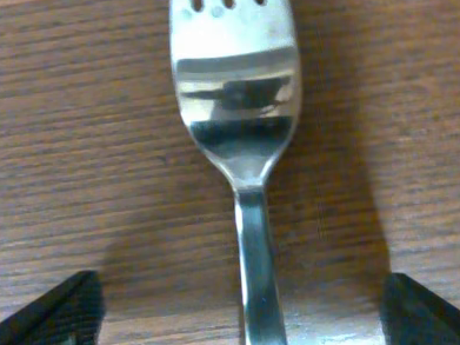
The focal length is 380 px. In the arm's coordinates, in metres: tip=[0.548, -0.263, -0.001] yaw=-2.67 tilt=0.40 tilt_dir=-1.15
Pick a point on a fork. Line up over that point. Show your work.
Fork: at (234, 47)
Going straight down, the gripper lands at: (236, 290)
Offset right in the image ≈ 0.000 m
Offset up in the image ≈ 0.056 m
Image right, in the arm's axes = (cos(yaw), sin(yaw)) = (cos(-2.67), sin(-2.67)) = (-0.891, -0.454)
Image up, in the arm's axes = (-sin(yaw), cos(yaw)) = (0.454, -0.891)
Move = offset right × image right + offset up × image up = 0.000 × (-0.891, -0.454) + 0.056 × (0.454, -0.891) = (0.025, -0.050) m
New position = tip + move = (0.548, -0.263) + (0.025, -0.050) = (0.573, -0.313) m
Distance to move = √(0.025² + (-0.050)²) = 0.056 m
Lined up before the move (within 0.02 m)? 0.056 ≥ 0.02, so no
